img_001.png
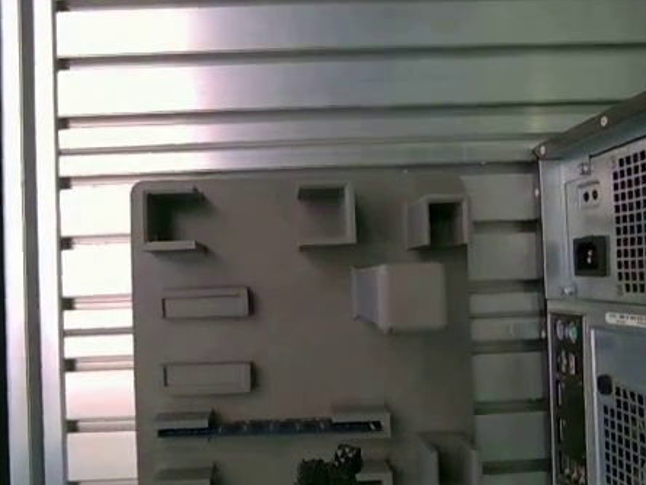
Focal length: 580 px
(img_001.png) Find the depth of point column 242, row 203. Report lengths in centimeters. 37.2
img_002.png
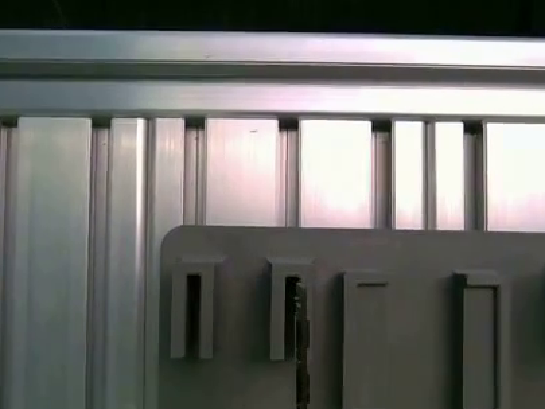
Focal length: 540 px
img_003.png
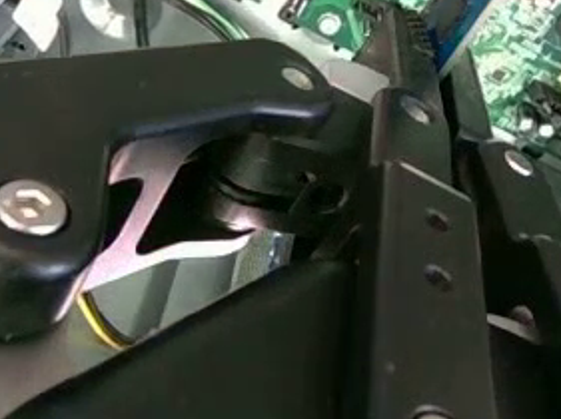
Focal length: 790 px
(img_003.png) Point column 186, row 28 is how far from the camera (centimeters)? 29.7
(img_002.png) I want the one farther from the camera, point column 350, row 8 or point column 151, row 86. point column 350, row 8
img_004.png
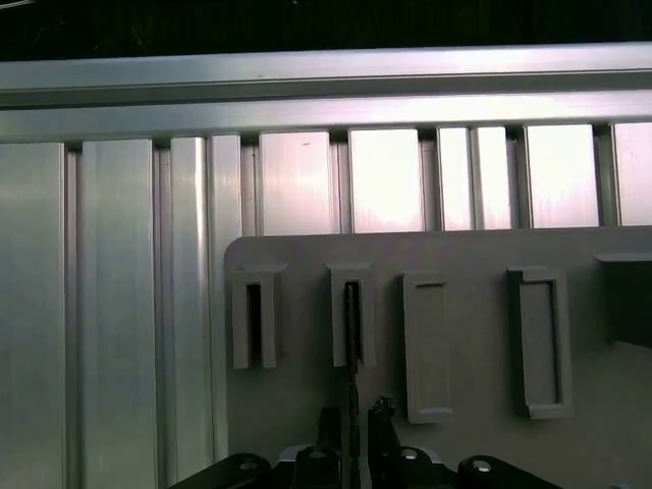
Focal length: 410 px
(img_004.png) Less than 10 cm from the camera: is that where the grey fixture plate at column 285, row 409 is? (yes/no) No
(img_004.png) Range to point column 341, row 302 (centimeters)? 15.0
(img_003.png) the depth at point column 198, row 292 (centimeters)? 32.1
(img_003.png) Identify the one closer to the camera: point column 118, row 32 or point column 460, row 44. point column 460, row 44
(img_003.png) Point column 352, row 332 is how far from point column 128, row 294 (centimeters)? 23.0
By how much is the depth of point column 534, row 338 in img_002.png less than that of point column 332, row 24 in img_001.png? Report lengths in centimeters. 17.4
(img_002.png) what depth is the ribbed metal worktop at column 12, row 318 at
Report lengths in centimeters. 21.6
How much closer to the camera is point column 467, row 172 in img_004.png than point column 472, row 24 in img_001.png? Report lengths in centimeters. 21.8
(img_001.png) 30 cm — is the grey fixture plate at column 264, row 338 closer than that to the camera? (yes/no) No
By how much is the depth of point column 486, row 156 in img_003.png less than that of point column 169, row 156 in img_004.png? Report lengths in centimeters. 5.4
